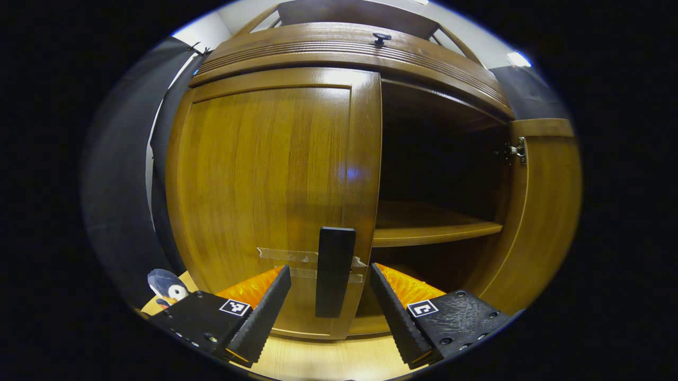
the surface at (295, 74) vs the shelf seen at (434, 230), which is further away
shelf seen at (434, 230)
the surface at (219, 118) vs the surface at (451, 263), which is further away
surface at (451, 263)
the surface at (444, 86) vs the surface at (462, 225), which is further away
surface at (462, 225)
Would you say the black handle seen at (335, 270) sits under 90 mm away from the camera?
Nope
